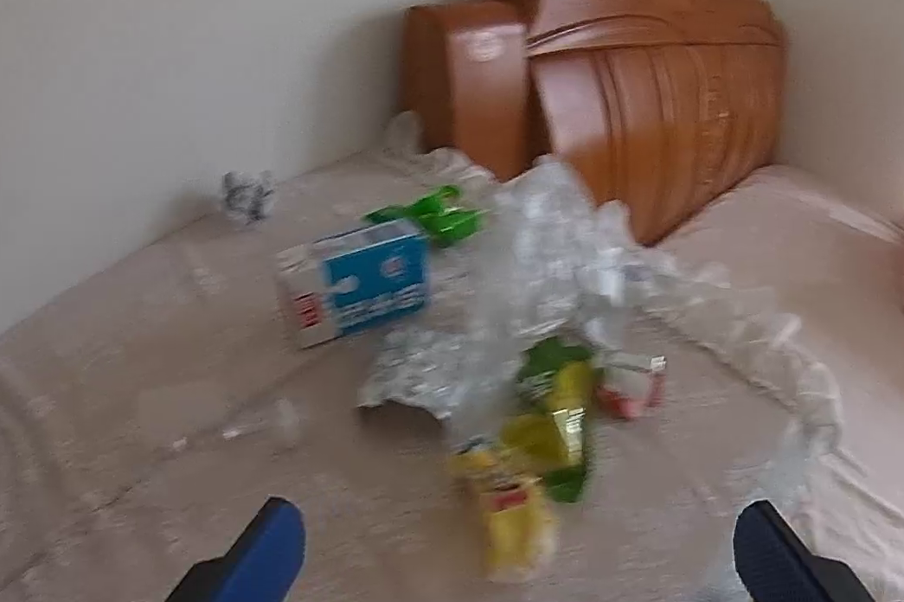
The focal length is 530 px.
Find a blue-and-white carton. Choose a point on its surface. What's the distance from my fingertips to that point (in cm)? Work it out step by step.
Where the fingertips would meet: at (517, 504), depth ≈ 13.1 cm
Blue-and-white carton: at (343, 284), depth ≈ 35.6 cm
Forward = object depth - fingertip depth = 35.6 - 13.1 = 22.5 cm
Right of the fingertips ≈ -12.3 cm
Down from the fingertips ≈ -9.2 cm
Distance = √(forward² + right² + down²) = √(22.5² + (-12.3)² + (-9.2)²) = 27.2 cm
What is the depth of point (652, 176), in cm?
93.6
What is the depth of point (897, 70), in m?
1.21
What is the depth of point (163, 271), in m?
0.43
